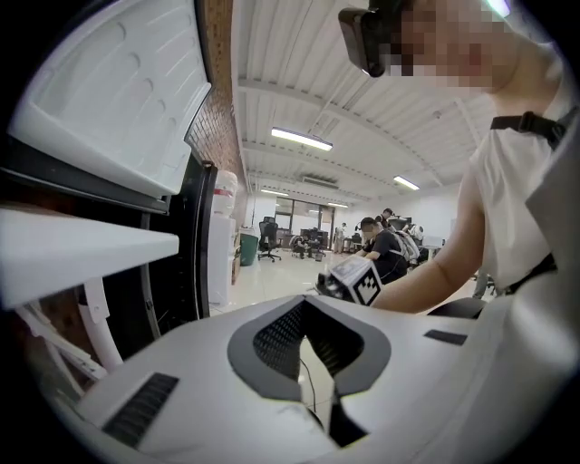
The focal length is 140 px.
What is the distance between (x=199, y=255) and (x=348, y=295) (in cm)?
58.9

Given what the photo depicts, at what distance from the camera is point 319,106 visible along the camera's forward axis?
164.0 centimetres

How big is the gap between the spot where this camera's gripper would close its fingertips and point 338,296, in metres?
0.10

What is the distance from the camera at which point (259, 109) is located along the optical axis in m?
1.79

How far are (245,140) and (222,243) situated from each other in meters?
2.62

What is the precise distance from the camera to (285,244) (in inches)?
157.87

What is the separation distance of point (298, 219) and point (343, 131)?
104.88 inches

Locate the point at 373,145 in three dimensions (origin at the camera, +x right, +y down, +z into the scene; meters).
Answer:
(1.576, -1.783, 2.394)

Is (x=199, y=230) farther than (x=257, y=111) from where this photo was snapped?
No

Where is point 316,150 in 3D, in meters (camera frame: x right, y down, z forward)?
(0.411, -1.820, 2.867)

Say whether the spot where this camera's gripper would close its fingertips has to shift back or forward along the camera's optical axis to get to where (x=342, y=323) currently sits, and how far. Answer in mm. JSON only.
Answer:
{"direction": "back", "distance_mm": 51}

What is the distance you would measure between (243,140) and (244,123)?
0.50 m

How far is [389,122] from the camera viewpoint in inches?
68.63

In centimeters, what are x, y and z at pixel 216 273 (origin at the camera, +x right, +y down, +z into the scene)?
(-70.1, 36.8, 102.8)

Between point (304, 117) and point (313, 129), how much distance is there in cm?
32.2

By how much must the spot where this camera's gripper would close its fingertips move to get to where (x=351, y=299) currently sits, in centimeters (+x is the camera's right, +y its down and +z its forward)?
(6.5, 4.4, 6.2)

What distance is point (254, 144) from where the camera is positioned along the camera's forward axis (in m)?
2.71

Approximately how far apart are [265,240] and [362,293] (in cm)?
302.9

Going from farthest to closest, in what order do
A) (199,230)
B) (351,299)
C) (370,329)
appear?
1. (199,230)
2. (351,299)
3. (370,329)

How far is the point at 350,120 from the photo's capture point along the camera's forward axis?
1788 millimetres

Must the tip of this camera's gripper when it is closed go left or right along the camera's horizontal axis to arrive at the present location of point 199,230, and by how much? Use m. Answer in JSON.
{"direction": "left", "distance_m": 0.429}

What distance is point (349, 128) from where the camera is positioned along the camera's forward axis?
81.72 inches

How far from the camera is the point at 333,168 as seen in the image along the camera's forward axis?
10.739ft

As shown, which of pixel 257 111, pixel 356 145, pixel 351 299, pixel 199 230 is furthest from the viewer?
pixel 356 145

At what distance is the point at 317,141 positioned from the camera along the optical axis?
2.10 metres

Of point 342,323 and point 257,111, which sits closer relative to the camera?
point 342,323
